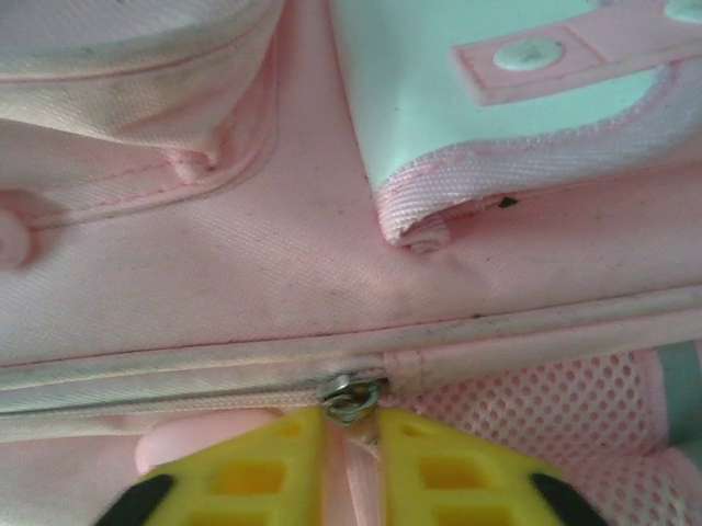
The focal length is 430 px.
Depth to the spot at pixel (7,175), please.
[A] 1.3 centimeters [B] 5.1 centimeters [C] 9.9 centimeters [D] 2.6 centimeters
C
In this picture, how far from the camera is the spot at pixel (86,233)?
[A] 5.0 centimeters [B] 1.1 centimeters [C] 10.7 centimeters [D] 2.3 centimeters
C
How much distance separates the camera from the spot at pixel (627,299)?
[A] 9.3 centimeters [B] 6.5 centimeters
A
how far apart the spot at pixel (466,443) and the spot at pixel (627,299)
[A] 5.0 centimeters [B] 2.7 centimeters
A
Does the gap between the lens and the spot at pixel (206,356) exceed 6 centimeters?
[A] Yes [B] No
A
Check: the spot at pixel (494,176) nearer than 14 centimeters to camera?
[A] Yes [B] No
A
